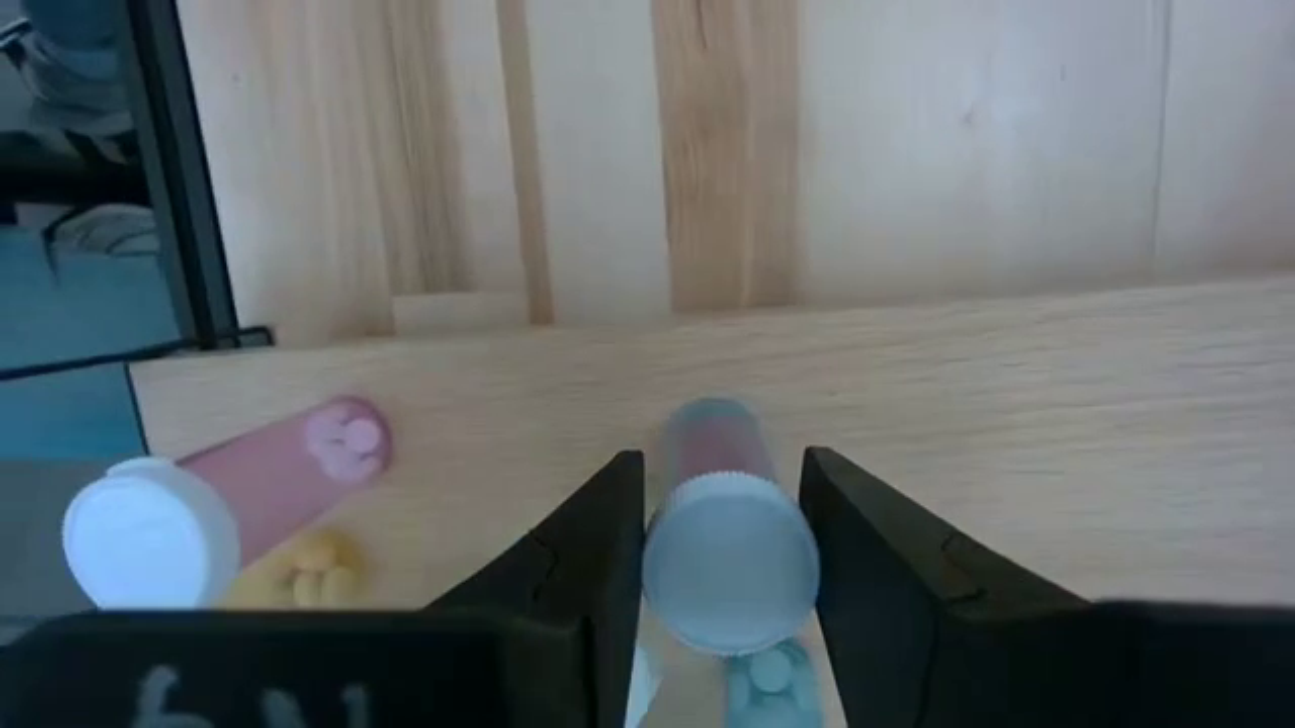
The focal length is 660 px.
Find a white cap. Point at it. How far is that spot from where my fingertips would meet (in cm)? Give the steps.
Where the fingertips would meet: at (720, 482), depth ~ 10.9 cm
White cap: at (150, 526), depth ~ 10.3 cm
Forward = object depth - fingertip depth = 10.3 - 10.9 = -0.6 cm
Right of the fingertips ~ -9.1 cm
Down from the fingertips ~ 0.6 cm
Distance = sqrt(forward**2 + right**2 + down**2) = sqrt((-0.6)**2 + (-9.1)**2 + 0.6**2) = 9.1 cm
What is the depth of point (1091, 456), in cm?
14.4
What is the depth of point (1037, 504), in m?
0.147
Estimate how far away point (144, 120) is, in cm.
20.0
